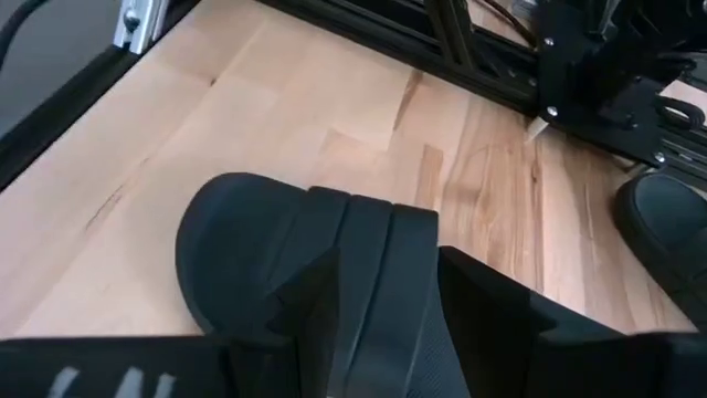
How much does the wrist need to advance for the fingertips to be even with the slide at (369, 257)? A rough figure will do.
4 centimetres
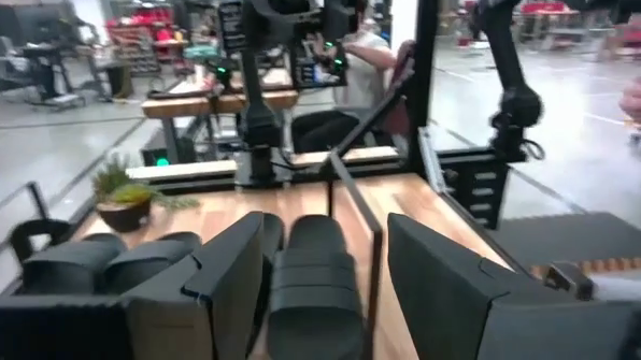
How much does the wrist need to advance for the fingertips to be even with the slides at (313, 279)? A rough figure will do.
20 centimetres
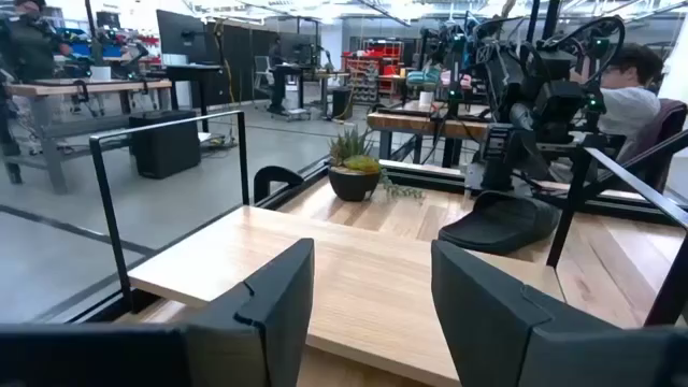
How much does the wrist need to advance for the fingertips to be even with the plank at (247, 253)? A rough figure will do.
24 centimetres
